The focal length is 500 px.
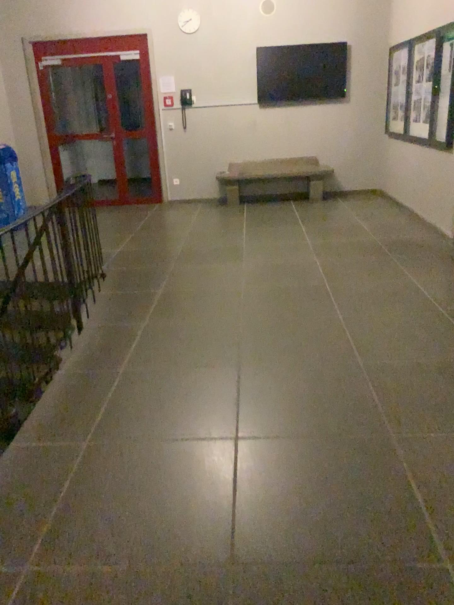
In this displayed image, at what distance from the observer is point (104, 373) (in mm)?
2891

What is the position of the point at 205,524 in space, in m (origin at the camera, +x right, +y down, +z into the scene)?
(-0.07, 0.82, 1.80)

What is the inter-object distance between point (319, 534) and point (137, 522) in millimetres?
651

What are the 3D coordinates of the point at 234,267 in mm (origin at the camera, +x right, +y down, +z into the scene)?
(73, -261, 4566)

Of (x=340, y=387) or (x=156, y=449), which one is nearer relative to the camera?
(x=156, y=449)

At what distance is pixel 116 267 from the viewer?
4727mm

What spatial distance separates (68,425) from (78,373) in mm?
507

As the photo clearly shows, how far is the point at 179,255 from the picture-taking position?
4.96 m

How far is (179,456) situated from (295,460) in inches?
19.4

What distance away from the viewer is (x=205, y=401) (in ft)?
8.37

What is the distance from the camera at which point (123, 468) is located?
83.5 inches

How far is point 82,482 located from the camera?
2055mm

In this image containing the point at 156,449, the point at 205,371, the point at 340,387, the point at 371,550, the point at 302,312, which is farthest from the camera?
the point at 302,312

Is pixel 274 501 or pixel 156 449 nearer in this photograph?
pixel 274 501

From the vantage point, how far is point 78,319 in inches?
132

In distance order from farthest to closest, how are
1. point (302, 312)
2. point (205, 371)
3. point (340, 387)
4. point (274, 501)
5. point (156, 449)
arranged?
point (302, 312) > point (205, 371) > point (340, 387) > point (156, 449) > point (274, 501)

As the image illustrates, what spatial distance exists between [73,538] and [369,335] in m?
2.08

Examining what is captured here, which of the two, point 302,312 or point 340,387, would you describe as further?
point 302,312

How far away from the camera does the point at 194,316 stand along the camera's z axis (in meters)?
3.58

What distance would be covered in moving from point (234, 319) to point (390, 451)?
1.61m

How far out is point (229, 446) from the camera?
220 cm

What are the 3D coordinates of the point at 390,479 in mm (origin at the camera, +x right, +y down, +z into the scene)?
(638, 715, 1961)

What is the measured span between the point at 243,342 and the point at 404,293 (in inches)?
56.2
